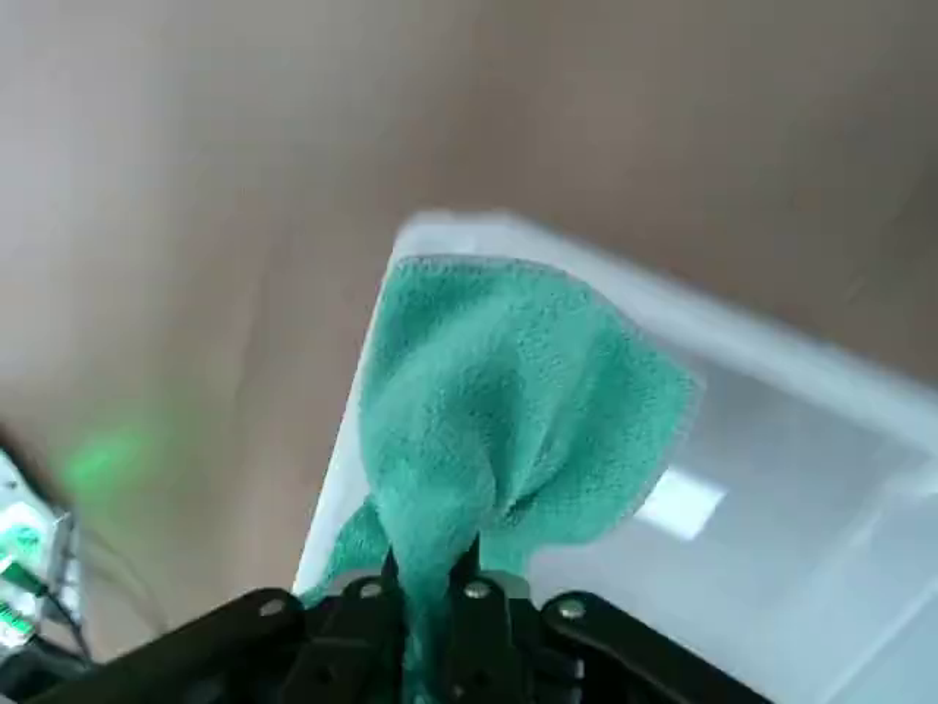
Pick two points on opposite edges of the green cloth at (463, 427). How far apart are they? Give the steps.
Real span ≈ 10.8 cm
Edges: (347, 522), (613, 307)
Apparent span = sqrt((613 - 347)^2 + (522 - 307)^2) = 342 px
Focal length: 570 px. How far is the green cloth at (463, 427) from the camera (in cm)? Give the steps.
Distance = focal length * real span / apparent span = 570 * 10.8 / 342 = 18.0 cm
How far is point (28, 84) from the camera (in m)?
0.328
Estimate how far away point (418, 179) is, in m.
0.290
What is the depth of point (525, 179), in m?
0.276
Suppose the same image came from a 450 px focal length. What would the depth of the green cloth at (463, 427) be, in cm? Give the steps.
Distance = focal length * real span / apparent span = 450 * 10.8 / 342 = 14.2 cm
